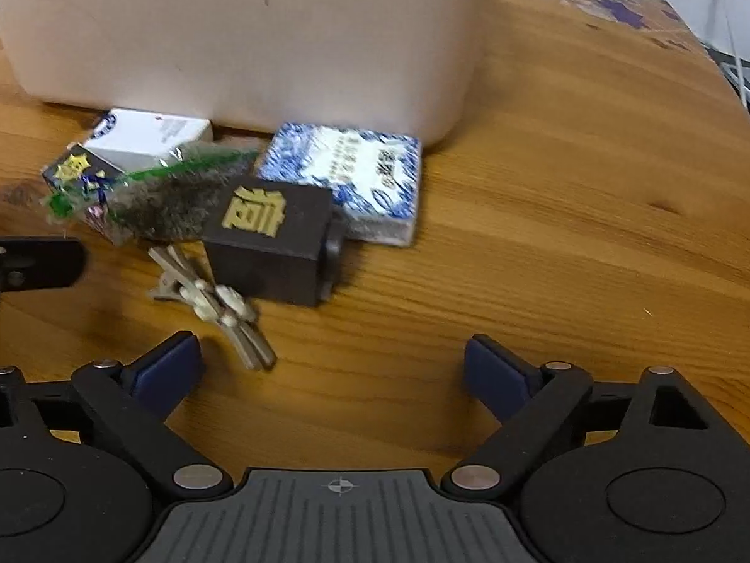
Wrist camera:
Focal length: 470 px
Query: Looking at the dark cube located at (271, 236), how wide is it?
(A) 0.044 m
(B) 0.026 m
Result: (A) 0.044 m
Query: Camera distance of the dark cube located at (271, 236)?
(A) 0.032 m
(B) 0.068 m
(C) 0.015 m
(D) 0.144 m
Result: (D) 0.144 m
